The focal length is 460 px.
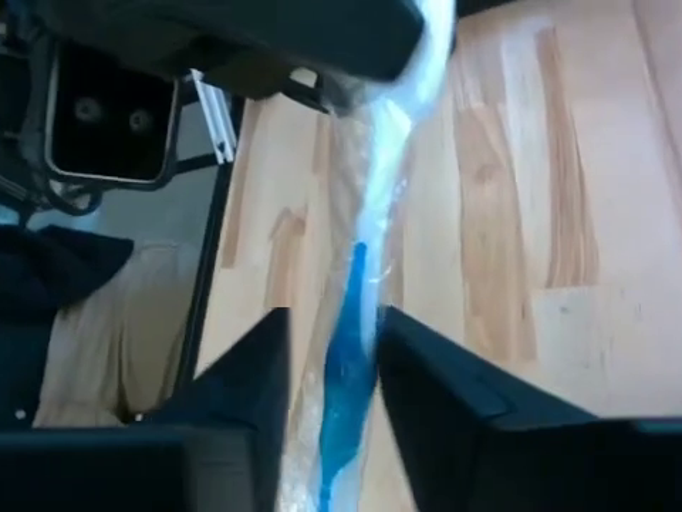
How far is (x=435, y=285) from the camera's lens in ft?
1.144

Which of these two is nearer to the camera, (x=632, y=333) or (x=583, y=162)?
(x=632, y=333)

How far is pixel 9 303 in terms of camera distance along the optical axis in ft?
2.104

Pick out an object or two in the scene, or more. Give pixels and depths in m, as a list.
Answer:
- wrapped blue handle (345, 371): 0.094 m

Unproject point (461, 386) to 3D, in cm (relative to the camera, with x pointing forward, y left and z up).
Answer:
(6.8, -1.7, -1.9)

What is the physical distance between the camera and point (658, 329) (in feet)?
0.941

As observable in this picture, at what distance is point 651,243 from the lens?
307 mm

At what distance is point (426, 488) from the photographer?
7.8cm

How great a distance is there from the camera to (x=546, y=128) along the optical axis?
0.367 m

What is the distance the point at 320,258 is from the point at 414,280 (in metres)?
0.085

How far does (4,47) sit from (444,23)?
0.388ft

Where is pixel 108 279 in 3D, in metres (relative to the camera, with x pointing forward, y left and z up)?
(0.754, 0.395, -0.040)

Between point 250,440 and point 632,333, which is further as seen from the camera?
point 632,333

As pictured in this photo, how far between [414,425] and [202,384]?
37mm

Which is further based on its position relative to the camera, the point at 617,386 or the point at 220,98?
the point at 220,98

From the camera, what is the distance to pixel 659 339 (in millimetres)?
285

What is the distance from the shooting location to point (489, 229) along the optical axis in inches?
13.83

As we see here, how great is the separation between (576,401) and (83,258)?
74.4 cm
